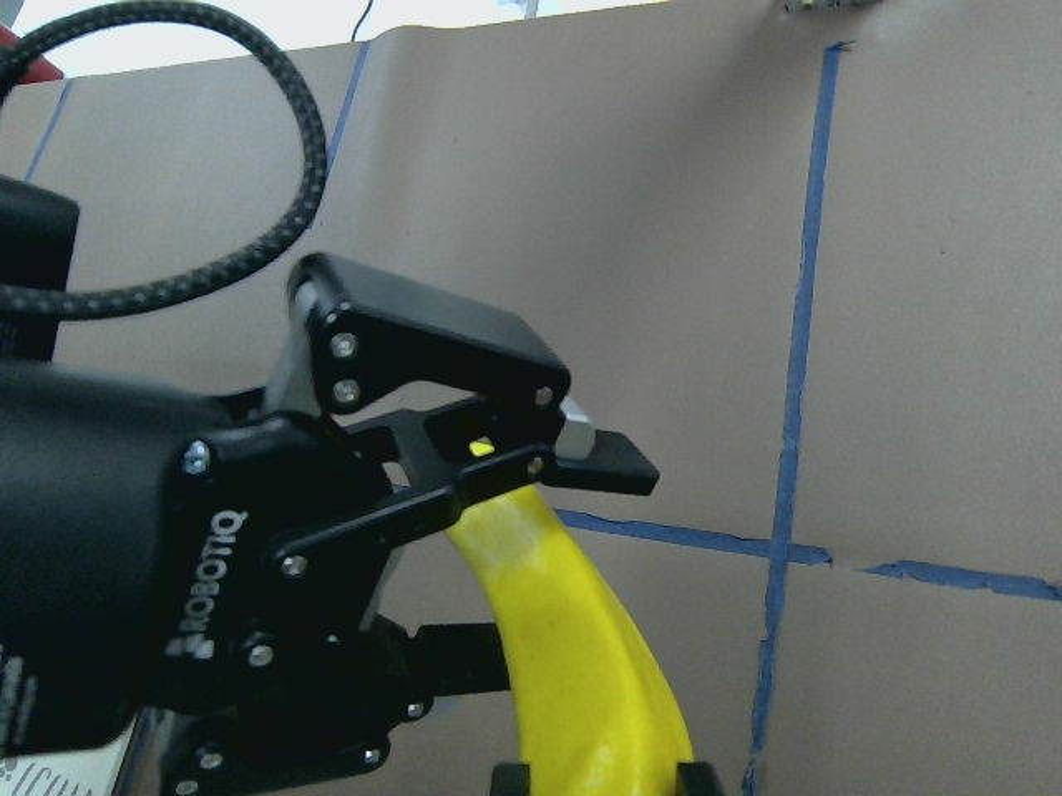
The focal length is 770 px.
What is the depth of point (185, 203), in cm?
70.9
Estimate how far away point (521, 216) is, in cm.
56.3
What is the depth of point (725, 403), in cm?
46.0
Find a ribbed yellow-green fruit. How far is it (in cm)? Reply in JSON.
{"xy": [603, 728], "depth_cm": 15.2}
